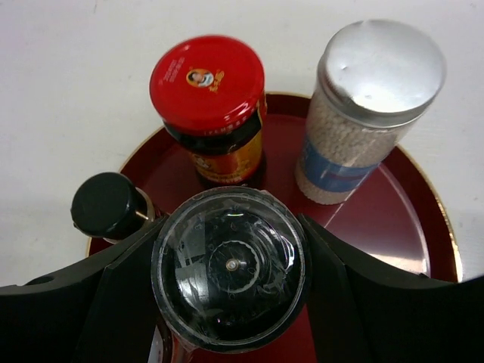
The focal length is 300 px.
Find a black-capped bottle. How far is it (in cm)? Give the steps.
Pixel: (108, 204)
Edge pixels: (77, 228), (137, 188)
Apparent size = √((137 - 77)² + (228 - 188)²) = 72 px
Physical size ≈ 4.1 cm
Depth = focal length × physical size / apparent size = 300 × 4.1 / 72 = 17.1 cm
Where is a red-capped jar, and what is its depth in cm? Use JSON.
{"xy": [208, 83], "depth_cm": 16.6}
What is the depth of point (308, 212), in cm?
27.4
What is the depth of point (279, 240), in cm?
11.7
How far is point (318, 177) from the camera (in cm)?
22.5
